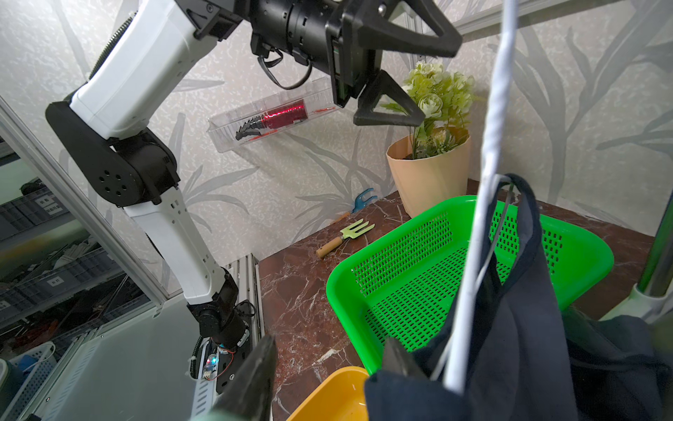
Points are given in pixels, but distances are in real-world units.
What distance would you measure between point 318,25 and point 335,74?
0.042m

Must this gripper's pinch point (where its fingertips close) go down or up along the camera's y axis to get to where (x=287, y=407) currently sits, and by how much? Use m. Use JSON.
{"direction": "down", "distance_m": 0.244}

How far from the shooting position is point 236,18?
0.804 ft

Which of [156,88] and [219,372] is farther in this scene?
[219,372]

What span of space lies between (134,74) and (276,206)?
0.543m

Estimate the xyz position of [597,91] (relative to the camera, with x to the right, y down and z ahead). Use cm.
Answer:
(48.2, -20.1, 42.3)

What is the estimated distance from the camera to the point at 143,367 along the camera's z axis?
54.6 centimetres

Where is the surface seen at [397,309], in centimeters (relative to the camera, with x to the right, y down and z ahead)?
(13.1, 17.3, 45.1)

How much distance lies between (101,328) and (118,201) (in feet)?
2.260

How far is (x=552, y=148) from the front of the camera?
1.709 feet

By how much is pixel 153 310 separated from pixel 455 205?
88.5 centimetres

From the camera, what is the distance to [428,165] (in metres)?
0.525

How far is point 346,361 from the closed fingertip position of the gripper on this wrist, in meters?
0.369

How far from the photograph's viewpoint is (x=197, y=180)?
68.2 centimetres

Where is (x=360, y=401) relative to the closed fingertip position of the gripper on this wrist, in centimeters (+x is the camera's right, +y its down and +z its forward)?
(4.5, 20.8, 25.1)

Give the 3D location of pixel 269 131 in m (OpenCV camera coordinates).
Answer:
(-0.154, -0.197, 0.615)

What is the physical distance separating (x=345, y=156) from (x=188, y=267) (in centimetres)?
56.1

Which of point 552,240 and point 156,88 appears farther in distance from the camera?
point 552,240

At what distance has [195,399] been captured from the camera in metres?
0.441

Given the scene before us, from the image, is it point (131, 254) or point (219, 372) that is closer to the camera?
point (219, 372)

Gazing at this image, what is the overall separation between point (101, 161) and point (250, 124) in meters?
0.356

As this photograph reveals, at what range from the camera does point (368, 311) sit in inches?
18.59

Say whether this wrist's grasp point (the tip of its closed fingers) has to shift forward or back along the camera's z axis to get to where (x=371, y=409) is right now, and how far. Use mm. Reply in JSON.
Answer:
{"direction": "back", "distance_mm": 27}

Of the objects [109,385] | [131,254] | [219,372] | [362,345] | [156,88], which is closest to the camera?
[156,88]

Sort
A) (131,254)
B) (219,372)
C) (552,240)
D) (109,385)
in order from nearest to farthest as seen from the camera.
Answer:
(552,240)
(219,372)
(109,385)
(131,254)

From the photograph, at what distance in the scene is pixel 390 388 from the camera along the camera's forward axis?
68mm

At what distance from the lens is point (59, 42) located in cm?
50.5
